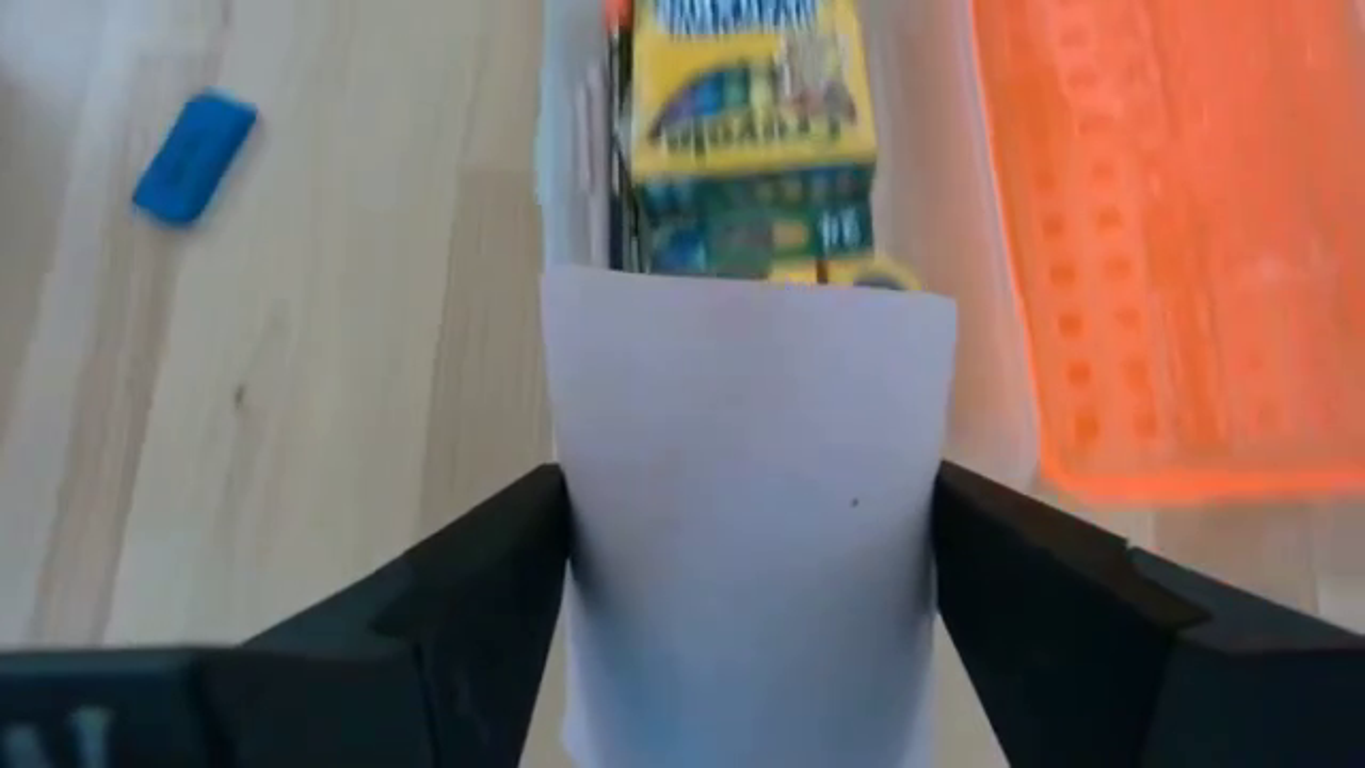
Grasp planning: width of the tiny blue block at 186,169, in mm? Number only.
=> 22
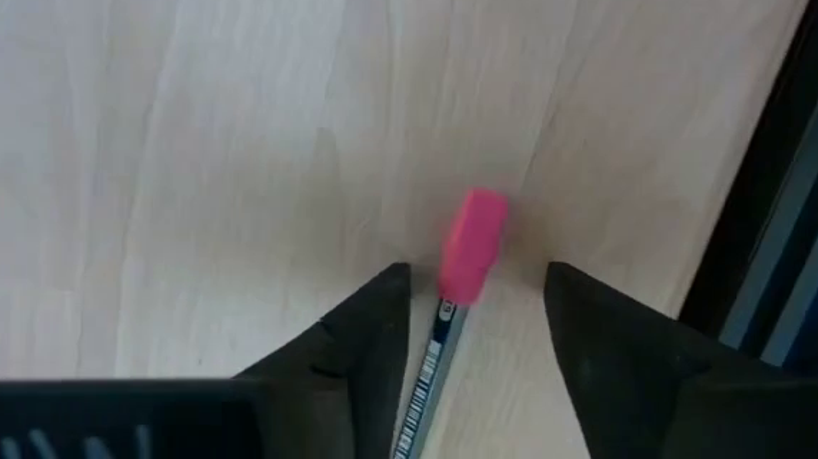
Grasp planning: width of the pink eraser at 474,239, in mm? Number only.
=> 12
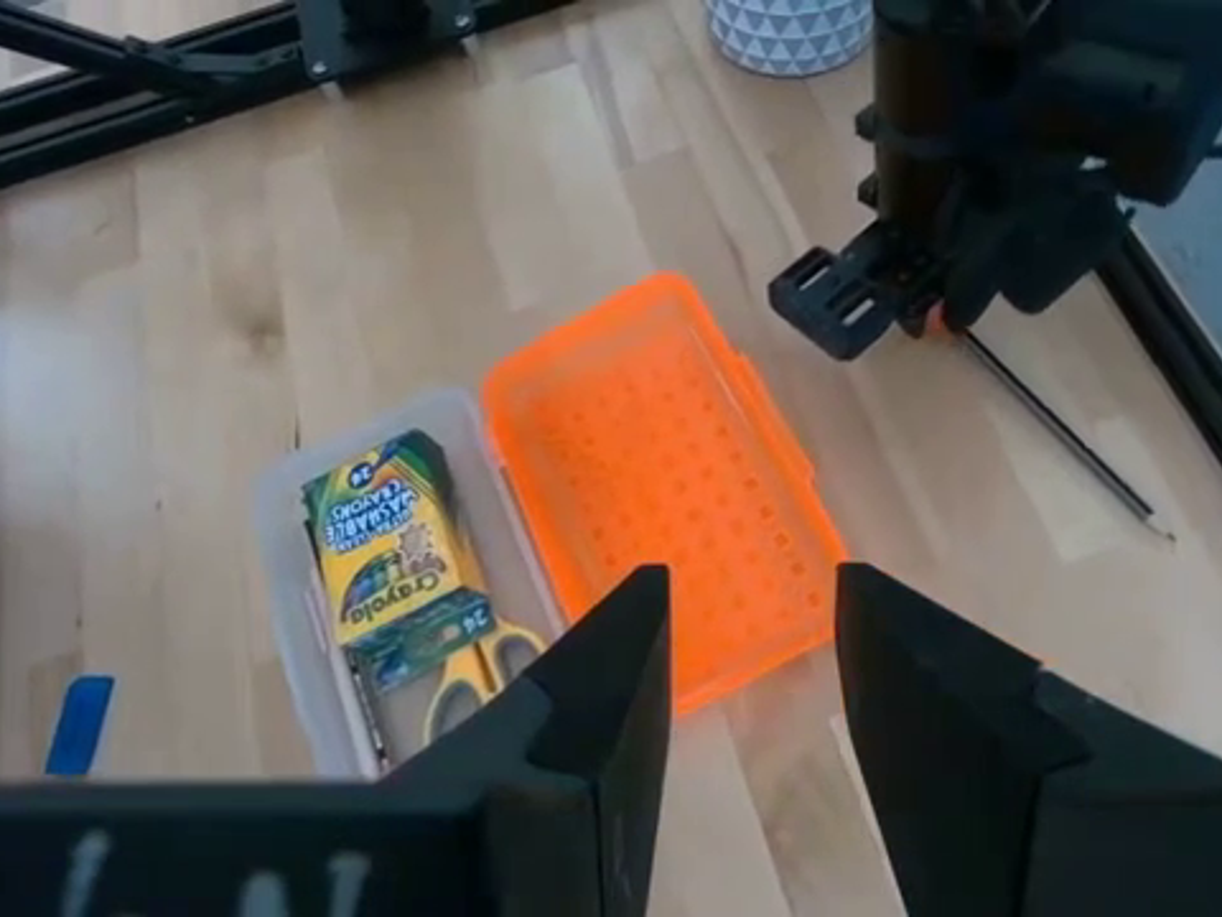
Grasp planning: width of the yellow-green crayon box at 403,582, in mm? Number only.
=> 75
